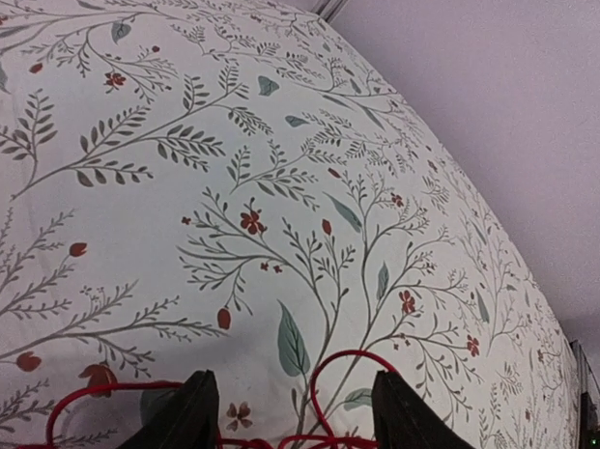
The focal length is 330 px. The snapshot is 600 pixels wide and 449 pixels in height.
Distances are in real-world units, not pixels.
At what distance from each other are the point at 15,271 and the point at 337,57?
0.397 meters

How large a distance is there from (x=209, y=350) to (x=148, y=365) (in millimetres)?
23

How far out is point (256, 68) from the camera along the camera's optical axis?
243 millimetres

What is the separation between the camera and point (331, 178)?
8.41 inches

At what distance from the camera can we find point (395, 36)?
46.2cm

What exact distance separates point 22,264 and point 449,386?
0.222 metres

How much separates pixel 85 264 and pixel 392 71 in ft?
1.709

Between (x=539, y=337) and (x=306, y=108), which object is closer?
(x=306, y=108)

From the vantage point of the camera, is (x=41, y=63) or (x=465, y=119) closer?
(x=41, y=63)

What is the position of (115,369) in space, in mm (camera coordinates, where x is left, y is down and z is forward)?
(59, 47, 88)

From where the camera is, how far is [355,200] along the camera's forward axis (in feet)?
0.706

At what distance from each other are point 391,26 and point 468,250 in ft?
1.281

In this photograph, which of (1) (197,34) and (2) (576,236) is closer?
(1) (197,34)

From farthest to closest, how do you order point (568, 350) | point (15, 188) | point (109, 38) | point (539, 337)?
point (568, 350)
point (539, 337)
point (109, 38)
point (15, 188)

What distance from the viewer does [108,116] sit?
0.452 ft

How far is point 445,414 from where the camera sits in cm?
15.6

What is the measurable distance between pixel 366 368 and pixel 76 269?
0.432ft

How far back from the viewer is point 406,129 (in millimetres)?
363

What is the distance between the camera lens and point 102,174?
0.122 metres

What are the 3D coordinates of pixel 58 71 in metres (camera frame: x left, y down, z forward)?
(0.130, -0.082, 0.131)

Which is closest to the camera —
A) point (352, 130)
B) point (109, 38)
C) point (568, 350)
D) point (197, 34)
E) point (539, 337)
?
point (109, 38)

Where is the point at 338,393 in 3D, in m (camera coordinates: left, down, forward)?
(-0.017, 0.073, 0.129)

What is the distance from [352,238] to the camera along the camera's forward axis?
0.628ft
